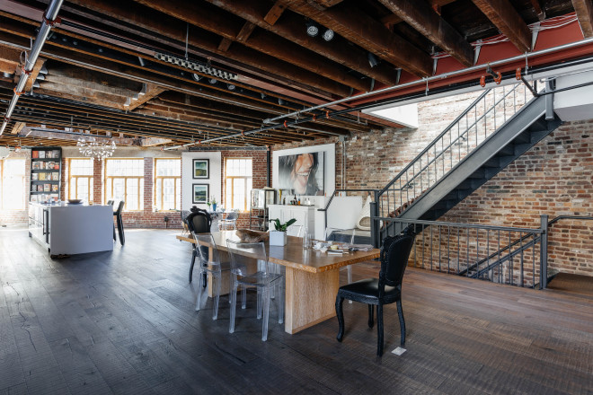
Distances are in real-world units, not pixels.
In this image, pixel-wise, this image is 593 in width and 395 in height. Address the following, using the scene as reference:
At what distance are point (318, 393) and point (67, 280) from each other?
4441 mm

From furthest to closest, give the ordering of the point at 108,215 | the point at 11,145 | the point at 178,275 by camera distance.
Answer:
the point at 11,145
the point at 108,215
the point at 178,275

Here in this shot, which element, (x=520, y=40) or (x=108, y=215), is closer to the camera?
(x=520, y=40)

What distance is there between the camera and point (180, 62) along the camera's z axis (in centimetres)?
373

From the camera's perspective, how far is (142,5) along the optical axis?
2.97 metres

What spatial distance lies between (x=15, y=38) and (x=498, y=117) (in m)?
7.21

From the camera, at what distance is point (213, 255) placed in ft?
13.0

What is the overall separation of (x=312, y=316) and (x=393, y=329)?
784 millimetres

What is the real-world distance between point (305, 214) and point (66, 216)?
519 cm

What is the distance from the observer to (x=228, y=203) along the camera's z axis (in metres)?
12.1

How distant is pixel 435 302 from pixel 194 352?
2.72m

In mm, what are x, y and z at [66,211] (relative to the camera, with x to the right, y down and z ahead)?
(-4674, 284, 6906)

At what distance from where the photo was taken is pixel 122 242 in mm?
8188

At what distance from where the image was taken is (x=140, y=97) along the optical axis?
17.5 feet

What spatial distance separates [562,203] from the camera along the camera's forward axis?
5688 mm

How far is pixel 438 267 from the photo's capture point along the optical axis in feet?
23.3

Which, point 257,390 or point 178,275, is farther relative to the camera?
point 178,275

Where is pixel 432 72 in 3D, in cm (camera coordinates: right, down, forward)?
(169, -155, 421)

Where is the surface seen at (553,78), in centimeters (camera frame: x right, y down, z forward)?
(337, -156, 445)

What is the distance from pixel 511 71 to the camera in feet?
13.2

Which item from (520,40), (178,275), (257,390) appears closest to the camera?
(257,390)

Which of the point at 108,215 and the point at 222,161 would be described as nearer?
the point at 108,215

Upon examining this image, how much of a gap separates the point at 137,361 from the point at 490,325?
3.18 m
